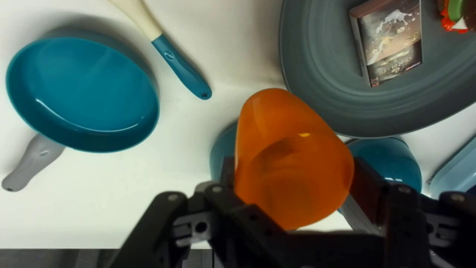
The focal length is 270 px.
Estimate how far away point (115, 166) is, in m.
0.311
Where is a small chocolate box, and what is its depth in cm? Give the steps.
Pixel: (391, 45)
Endpoints: (358, 46), (421, 32)
Size in pixels = sqrt((421 - 358)**2 + (46 - 32)**2) = 65 px
True size ~ 5.3 cm
Depth = focal length * true size / size in pixels = 270 * 5.3 / 65 = 22.0 cm
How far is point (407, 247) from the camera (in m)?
0.079
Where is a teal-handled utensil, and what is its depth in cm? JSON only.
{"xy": [182, 67], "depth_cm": 23.4}
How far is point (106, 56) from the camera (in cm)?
22.4
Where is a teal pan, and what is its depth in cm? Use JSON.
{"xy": [81, 89], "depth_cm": 24.1}
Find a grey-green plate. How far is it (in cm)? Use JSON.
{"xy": [316, 89], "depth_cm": 26.5}
